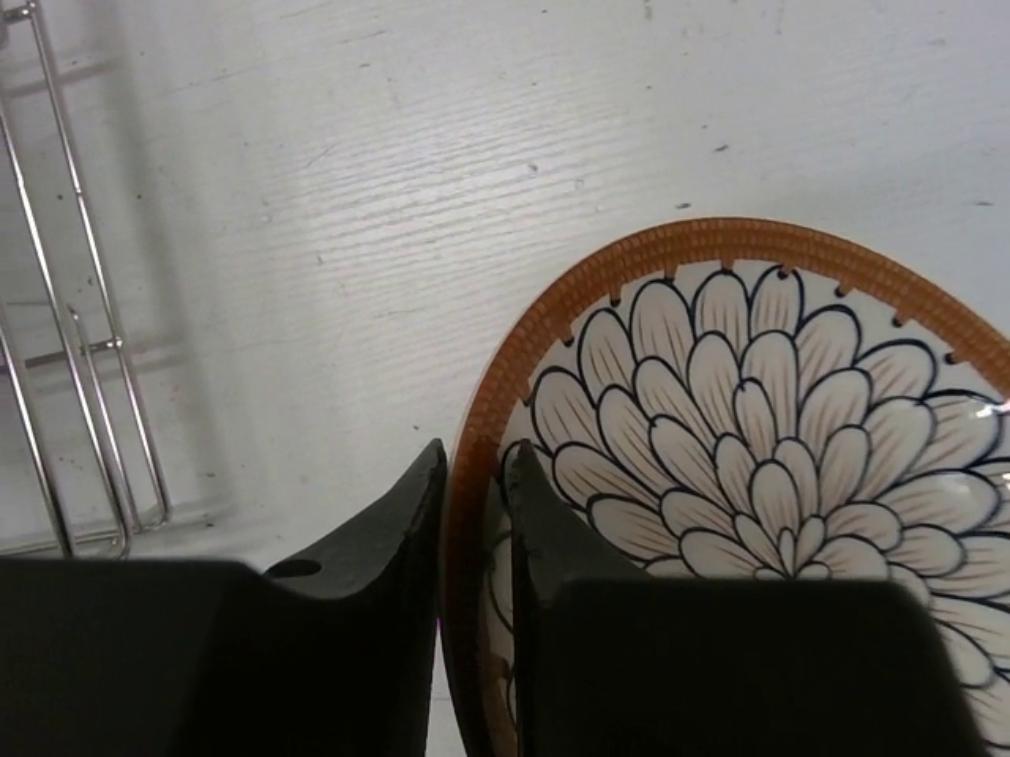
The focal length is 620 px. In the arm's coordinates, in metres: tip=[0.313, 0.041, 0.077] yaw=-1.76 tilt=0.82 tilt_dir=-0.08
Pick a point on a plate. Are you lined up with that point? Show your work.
Plate: pixel (759, 402)
Where the gripper would land if lowered straight down: (479, 456)
Offset right in the image ≈ 0.070 m
Offset up in the image ≈ 0.012 m
Image right, in the arm's axes = (cos(yaw), sin(yaw)) = (cos(-1.76), sin(-1.76)) = (-0.188, -0.982)
Image up, in the arm's axes = (-sin(yaw), cos(yaw)) = (0.982, -0.188)
Move = offset right × image right + offset up × image up = 0.070 × (-0.188, -0.982) + 0.012 × (0.982, -0.188) = (-0.001, -0.071) m
Goal = tip + move = (0.313, 0.041) + (-0.001, -0.071) = (0.312, -0.030) m
Length of the move = √((-0.001)² + (-0.071)²) = 0.071 m
Lined up (within 0.02 m)? 0.071 ≥ 0.02, so no
